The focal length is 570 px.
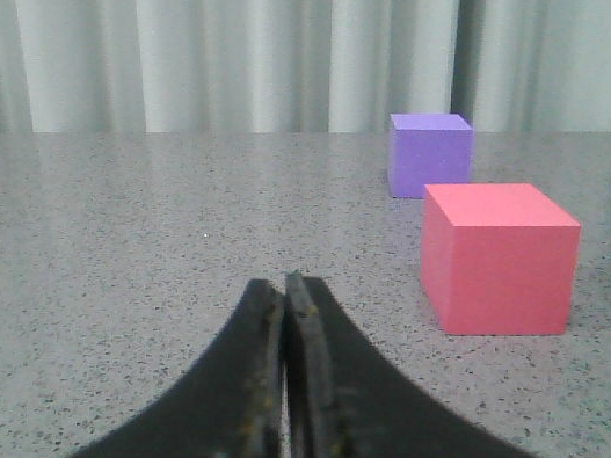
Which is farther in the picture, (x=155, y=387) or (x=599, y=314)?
(x=599, y=314)

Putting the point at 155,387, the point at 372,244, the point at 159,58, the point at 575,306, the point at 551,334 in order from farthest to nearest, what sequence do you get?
the point at 159,58 > the point at 372,244 > the point at 575,306 > the point at 551,334 > the point at 155,387

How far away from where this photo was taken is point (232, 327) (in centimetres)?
9.8

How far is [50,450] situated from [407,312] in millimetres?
185

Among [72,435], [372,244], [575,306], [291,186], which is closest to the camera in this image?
[72,435]

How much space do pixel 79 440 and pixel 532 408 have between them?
0.186 meters

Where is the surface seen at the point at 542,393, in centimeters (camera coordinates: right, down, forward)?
(10.2, 7.1, 25.9)

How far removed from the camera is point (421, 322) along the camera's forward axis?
0.308 meters

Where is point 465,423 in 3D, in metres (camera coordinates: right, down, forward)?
(0.019, 0.023, 0.071)

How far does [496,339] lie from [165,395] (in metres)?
0.251

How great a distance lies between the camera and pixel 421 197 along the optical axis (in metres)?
0.482

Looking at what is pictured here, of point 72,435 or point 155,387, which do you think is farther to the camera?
point 155,387

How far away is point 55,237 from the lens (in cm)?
40.9

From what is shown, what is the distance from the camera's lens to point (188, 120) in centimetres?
71.7

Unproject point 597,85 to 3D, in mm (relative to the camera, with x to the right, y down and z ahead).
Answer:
(347, -172, 686)

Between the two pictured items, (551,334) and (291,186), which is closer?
(551,334)

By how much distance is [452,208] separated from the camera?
0.972ft

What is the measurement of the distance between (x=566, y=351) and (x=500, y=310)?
0.035 metres

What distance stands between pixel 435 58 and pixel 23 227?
486 mm

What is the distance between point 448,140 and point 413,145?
0.090 ft

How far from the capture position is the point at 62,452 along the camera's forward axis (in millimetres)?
224

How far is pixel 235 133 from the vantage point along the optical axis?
0.697 m

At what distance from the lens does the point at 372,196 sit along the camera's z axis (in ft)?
1.597
